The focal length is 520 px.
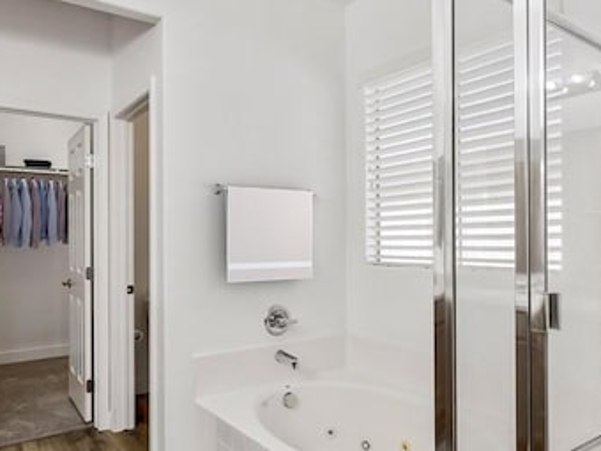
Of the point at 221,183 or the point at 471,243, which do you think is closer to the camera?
the point at 471,243

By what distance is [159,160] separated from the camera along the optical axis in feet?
8.26

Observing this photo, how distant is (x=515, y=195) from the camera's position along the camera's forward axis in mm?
1327

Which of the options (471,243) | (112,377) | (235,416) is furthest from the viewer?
(112,377)

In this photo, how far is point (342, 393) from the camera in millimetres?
2637

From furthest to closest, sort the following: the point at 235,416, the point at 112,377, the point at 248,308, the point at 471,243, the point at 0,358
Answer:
the point at 0,358
the point at 112,377
the point at 248,308
the point at 235,416
the point at 471,243

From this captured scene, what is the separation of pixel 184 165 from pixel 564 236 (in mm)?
1745

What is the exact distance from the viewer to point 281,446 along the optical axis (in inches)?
77.5

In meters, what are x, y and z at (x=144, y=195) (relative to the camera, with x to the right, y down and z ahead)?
(-1.18, -0.22, 3.90)

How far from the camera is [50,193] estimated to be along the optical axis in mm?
4822

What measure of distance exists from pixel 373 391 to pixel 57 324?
149 inches

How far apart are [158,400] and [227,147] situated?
1.30 metres

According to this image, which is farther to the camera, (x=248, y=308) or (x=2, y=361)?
(x=2, y=361)

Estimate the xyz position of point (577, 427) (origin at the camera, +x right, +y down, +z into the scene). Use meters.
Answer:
(0.78, 0.57, 1.44)

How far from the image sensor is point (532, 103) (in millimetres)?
1303

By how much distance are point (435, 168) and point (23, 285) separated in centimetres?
471

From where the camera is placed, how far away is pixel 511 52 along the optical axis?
4.48 feet

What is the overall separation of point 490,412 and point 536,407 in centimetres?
14

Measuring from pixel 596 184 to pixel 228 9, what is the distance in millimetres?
2002

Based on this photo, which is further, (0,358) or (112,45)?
(0,358)

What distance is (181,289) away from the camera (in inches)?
99.0

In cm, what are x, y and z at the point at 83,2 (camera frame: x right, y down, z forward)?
(-98, -101, 236)

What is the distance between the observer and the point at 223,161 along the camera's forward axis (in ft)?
8.68
